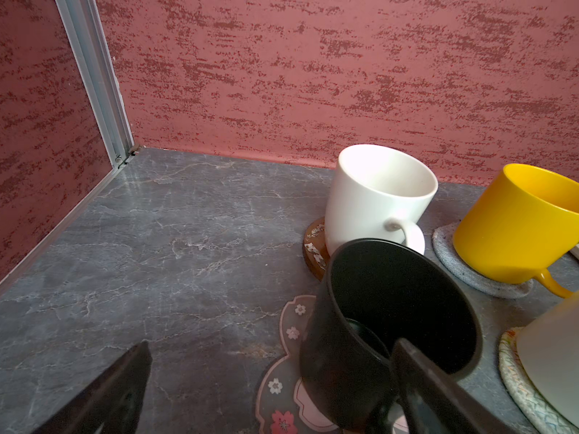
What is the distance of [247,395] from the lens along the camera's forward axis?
17.9 cm

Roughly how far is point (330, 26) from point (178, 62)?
0.229 meters

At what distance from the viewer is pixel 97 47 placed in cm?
33.1

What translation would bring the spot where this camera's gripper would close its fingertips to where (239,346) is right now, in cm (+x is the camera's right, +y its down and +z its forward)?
(-3.4, 5.1, 10.8)

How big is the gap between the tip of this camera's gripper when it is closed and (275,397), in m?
0.114

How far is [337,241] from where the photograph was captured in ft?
0.781

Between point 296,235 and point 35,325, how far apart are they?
10.11 inches

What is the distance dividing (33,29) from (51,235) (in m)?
0.237

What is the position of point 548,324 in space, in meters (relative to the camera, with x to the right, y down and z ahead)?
(0.204, 0.079, 0.212)

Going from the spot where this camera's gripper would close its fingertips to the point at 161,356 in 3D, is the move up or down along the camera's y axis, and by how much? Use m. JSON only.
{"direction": "down", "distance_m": 0.053}

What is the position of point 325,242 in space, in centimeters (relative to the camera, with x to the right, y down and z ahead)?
(4.0, 2.7, 28.7)

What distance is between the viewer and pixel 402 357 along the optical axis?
0.092 metres

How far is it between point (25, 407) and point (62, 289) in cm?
8.8

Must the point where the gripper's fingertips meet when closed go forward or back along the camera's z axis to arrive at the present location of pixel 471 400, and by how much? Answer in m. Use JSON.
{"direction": "back", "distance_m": 0.025}

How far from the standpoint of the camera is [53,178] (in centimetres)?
31.0

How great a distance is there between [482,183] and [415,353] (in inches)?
20.90

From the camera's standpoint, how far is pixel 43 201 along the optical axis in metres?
0.297

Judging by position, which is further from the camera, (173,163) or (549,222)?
(173,163)

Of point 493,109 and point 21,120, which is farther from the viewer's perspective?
point 493,109

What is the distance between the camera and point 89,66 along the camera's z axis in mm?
334

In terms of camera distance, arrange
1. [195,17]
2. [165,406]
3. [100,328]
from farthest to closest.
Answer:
[195,17]
[100,328]
[165,406]

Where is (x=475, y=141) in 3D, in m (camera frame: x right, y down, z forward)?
(0.317, -0.121, 0.447)

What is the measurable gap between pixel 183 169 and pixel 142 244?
0.155 metres

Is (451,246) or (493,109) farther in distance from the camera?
(493,109)

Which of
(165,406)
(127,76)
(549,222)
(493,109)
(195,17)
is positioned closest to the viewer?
(165,406)

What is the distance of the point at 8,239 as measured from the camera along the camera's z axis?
25.8cm

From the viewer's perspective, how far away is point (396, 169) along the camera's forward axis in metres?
0.249
